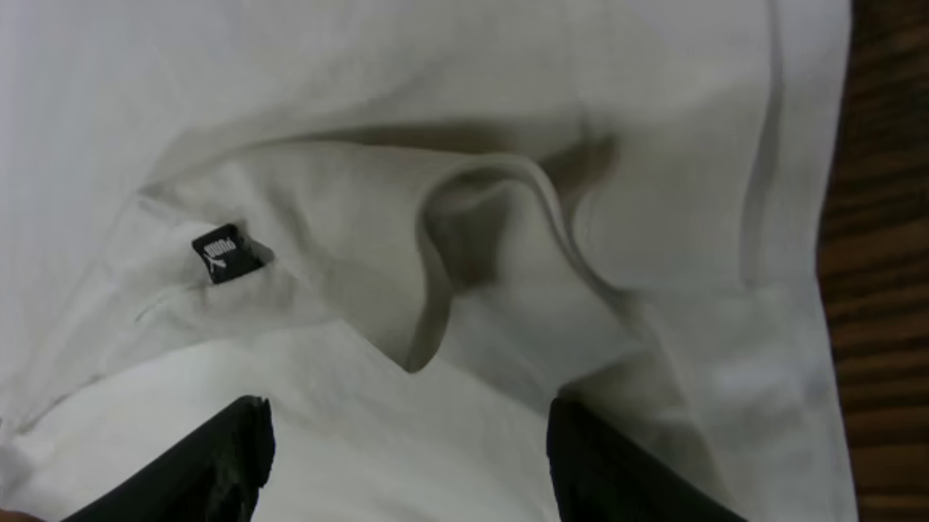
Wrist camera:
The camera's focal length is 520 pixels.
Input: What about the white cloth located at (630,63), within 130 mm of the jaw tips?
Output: Yes
